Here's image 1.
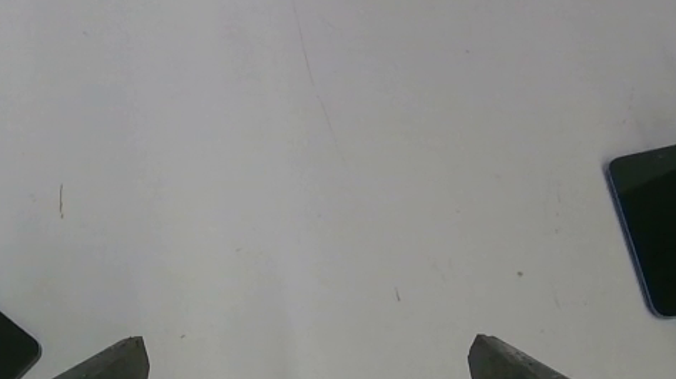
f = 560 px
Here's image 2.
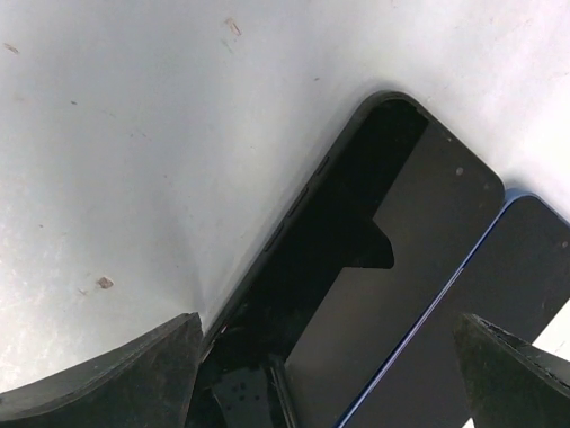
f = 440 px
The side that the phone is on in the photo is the right.
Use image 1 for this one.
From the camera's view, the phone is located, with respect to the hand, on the right.
